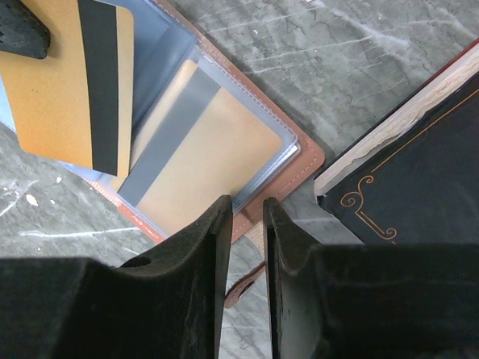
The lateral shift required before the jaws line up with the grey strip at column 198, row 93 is 2.3 centimetres left.
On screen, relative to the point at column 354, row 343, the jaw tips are higher.
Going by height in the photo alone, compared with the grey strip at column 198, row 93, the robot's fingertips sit lower.
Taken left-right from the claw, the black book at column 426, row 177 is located 6.7 centimetres right.
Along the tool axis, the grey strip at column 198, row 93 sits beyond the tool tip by 2.8 centimetres.
